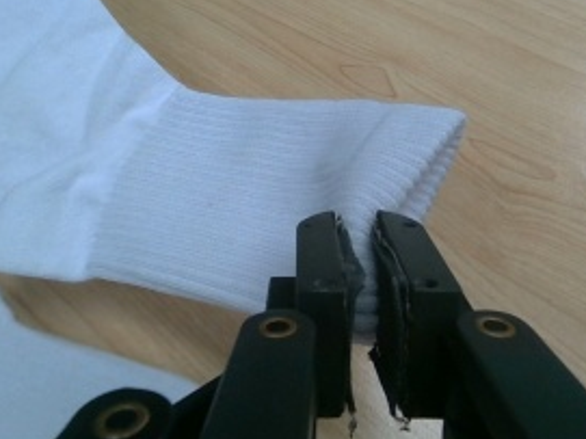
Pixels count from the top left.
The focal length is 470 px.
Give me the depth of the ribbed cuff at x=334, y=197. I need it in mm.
113 mm

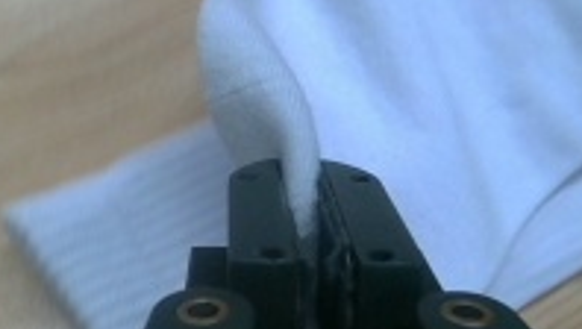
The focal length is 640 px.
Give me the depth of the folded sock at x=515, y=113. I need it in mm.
135 mm

